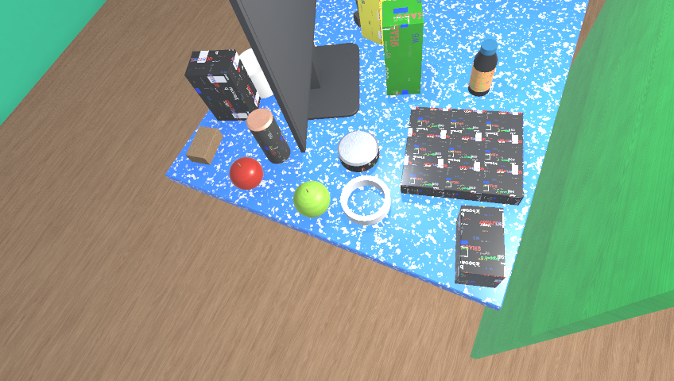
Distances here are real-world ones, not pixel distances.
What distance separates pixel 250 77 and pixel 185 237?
1109mm

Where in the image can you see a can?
(358,151)

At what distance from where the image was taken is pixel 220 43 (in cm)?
226.7

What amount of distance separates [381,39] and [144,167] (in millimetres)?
1521

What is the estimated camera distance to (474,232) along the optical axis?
62.4cm

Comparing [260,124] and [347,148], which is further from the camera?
[347,148]

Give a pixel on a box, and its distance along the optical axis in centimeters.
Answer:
(480, 246), 61.3 centimeters

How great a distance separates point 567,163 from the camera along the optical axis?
2.859ft

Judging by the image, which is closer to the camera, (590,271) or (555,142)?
(590,271)

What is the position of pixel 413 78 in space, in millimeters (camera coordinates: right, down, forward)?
(163, -237, 816)

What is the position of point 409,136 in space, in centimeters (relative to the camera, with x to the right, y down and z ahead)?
(14.6, -10.7, 77.0)

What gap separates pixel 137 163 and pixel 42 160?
592 mm

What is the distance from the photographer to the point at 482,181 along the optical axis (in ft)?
2.31

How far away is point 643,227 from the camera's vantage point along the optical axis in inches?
16.01

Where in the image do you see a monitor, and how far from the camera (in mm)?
[291,63], 610 mm

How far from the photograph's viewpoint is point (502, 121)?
2.463ft

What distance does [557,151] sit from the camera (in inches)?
41.30

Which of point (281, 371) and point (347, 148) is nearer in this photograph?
point (347, 148)

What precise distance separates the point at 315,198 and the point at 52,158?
204.1cm

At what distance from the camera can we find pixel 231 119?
0.91 metres
